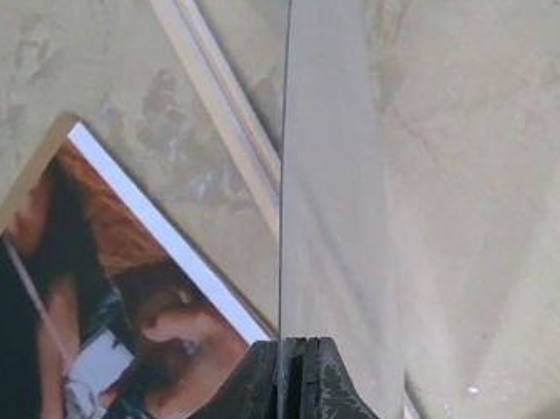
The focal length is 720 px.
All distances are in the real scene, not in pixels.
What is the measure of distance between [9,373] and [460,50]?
444 millimetres

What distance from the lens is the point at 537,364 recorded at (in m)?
0.420

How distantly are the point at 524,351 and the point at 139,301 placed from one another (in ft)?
0.923

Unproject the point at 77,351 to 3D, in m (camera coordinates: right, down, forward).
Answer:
(-0.158, 0.112, 0.576)

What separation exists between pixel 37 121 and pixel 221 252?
19.6 centimetres

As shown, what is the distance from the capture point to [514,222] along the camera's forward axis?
0.424 metres

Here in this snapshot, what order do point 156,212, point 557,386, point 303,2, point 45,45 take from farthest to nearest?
point 45,45 → point 156,212 → point 303,2 → point 557,386

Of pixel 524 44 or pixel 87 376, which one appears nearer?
pixel 524 44

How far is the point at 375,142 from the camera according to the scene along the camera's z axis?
1.539ft

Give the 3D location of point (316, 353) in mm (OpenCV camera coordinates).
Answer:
(7, 26, 127)

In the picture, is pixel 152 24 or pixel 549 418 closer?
pixel 549 418

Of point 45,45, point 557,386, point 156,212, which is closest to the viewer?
point 557,386

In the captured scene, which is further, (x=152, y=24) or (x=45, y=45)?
(x=45, y=45)

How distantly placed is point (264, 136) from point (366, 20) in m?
0.103

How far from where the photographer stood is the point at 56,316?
58.4 centimetres

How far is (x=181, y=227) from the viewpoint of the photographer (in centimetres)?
53.1

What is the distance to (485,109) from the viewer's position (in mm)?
430

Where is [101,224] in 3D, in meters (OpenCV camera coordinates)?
(-0.135, 0.012, 0.560)

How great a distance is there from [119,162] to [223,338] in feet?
0.509

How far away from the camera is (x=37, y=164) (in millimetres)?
587

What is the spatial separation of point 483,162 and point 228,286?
19.7 cm

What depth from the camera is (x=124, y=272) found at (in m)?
0.552

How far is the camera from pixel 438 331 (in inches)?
17.58
